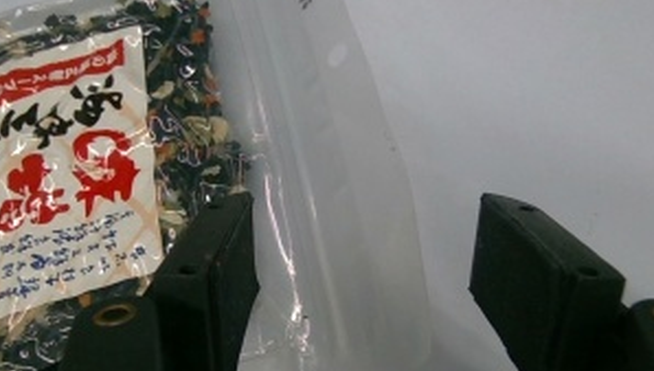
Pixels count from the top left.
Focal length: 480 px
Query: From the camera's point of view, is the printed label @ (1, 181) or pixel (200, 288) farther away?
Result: The printed label @ (1, 181)
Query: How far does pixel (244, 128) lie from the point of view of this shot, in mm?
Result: About 176 mm
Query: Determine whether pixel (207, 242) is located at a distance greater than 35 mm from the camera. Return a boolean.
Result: True
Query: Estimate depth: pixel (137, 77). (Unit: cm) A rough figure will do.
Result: About 17 cm
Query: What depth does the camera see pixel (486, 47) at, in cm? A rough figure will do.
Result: About 17 cm
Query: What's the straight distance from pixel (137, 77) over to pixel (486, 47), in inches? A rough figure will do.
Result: About 5 in
